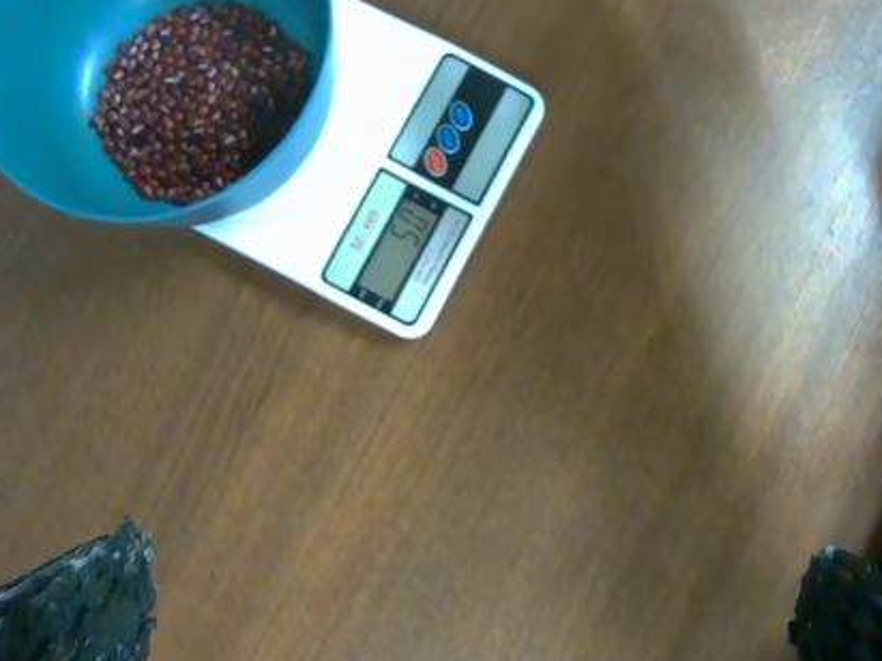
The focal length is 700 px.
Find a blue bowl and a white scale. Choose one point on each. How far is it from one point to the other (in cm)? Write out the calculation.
Blue bowl: pixel (63, 1), depth ≈ 33.7 cm
White scale: pixel (368, 226), depth ≈ 36.5 cm
Gap across the image ≈ 17.9 cm
Depth gap = 36.5 − 33.7 = 2.8 cm
Straight-line distance = √(gap across the image² + depth gap²) = √(17.9² + 2.8²) = 18.1 cm
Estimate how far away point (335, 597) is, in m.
0.360
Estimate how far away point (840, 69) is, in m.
0.391
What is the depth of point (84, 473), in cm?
37.5
